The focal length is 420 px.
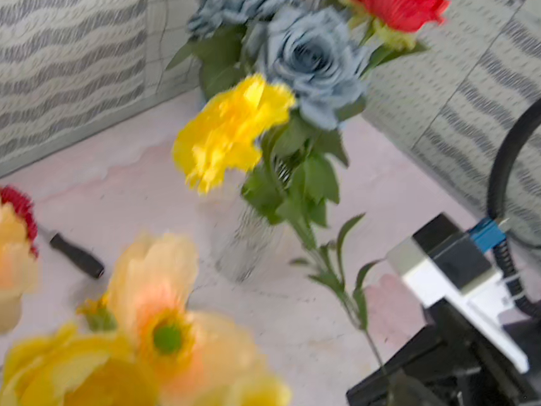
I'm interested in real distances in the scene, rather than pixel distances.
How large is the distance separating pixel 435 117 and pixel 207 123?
2.329 feet

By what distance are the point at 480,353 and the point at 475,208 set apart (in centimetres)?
60.4

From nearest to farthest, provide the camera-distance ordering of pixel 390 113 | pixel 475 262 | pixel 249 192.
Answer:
pixel 475 262
pixel 249 192
pixel 390 113

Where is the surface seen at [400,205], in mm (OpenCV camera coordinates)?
(208, 0, 776)

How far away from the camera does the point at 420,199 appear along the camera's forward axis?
0.794 m

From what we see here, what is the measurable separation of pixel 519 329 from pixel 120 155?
0.555 metres

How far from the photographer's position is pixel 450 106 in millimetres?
820

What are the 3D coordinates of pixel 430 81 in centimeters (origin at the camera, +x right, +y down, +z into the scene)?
(27.5, -20.7, 82.2)

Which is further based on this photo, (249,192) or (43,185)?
(43,185)

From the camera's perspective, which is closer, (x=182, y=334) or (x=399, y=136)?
(x=182, y=334)

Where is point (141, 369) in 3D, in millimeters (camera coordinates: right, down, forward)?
(-41, 48, 130)

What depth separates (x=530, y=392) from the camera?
28.4cm

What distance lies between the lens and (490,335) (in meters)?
0.301

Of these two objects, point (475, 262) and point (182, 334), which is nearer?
point (182, 334)

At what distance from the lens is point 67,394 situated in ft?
0.355

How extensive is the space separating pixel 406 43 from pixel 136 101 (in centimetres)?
50.9

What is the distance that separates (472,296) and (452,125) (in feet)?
1.997

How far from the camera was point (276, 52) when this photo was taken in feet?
1.098

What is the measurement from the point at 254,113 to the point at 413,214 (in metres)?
0.591

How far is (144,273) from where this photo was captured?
0.485 feet

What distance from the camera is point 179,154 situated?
238mm

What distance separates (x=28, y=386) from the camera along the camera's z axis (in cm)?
10.2

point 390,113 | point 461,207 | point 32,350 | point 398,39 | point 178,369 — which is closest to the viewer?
point 32,350
